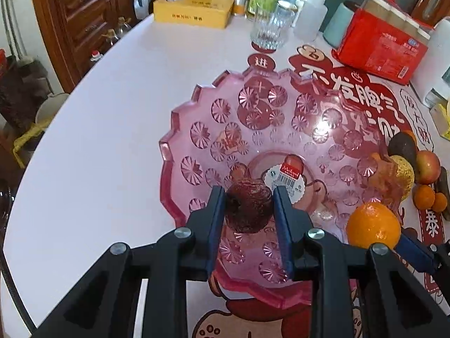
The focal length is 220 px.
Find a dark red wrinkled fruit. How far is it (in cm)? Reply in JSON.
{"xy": [247, 209], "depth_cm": 11.8}
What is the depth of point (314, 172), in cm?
28.1
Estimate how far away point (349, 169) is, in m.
0.265
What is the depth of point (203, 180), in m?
0.210
